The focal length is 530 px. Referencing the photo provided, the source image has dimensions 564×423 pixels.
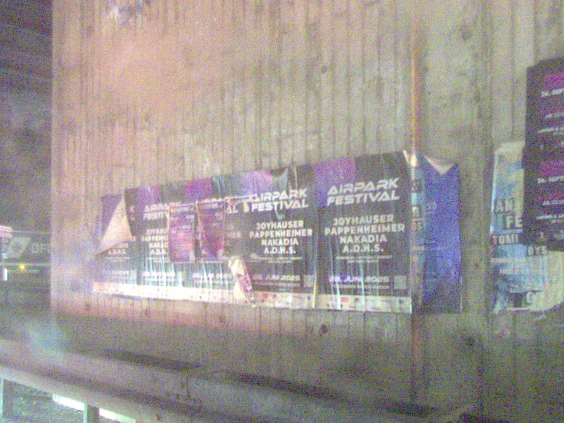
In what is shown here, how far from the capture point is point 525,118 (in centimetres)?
250

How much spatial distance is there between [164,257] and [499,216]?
2.39 metres

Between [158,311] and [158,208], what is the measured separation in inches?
29.7

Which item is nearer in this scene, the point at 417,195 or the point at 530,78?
the point at 530,78

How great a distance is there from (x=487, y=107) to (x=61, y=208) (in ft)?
12.6

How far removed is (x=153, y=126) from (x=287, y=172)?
1425 millimetres

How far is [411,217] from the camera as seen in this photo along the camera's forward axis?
280 cm

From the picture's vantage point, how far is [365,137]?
3.01 metres

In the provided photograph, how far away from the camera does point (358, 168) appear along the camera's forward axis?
299cm

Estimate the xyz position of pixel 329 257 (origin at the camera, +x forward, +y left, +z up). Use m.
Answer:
(3.04, -0.27, -0.26)

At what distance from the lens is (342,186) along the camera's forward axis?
307 centimetres

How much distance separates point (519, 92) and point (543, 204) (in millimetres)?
516

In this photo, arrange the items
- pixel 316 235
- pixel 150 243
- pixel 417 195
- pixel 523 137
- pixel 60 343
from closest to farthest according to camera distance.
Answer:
pixel 523 137, pixel 417 195, pixel 316 235, pixel 150 243, pixel 60 343

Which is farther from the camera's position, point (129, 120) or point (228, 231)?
point (129, 120)

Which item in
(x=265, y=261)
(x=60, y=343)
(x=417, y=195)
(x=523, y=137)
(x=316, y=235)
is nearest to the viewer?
(x=523, y=137)

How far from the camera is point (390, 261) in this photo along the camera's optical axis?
9.25ft

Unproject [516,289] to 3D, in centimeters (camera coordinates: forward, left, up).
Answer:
(244, -107, -35)

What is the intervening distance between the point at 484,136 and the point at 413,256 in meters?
0.66

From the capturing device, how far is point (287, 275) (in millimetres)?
3280

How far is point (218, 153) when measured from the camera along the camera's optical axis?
12.2 feet

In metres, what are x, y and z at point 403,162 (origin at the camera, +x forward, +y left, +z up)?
(2.82, -0.63, 0.25)

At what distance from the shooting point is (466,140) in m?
2.69

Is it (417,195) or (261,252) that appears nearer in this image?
(417,195)
